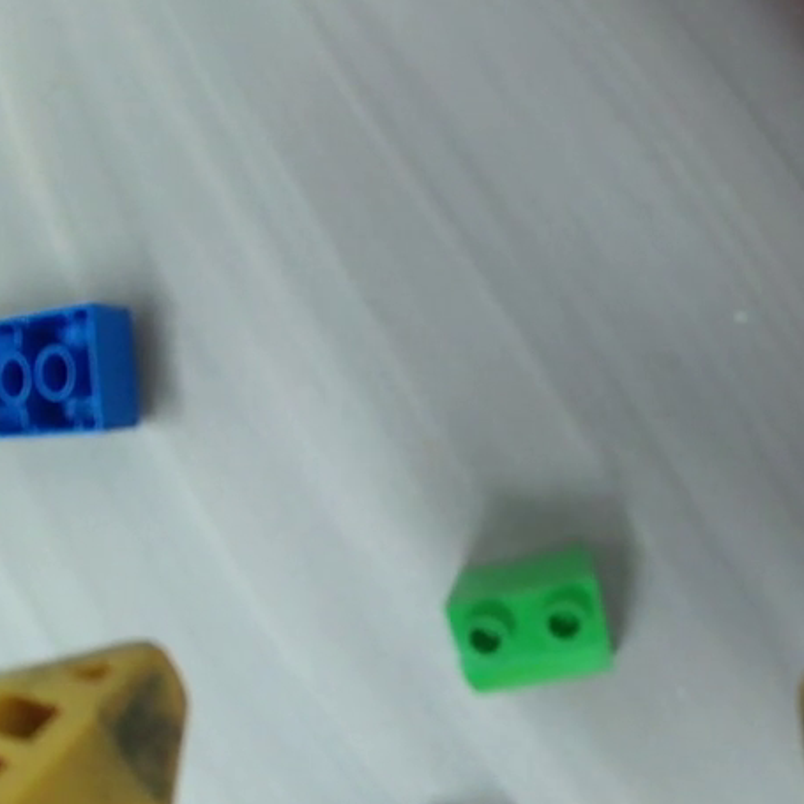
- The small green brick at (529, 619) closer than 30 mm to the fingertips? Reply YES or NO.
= NO
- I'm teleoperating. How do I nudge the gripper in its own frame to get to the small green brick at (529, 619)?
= 3 mm to the right, 32 mm down, 42 mm forward
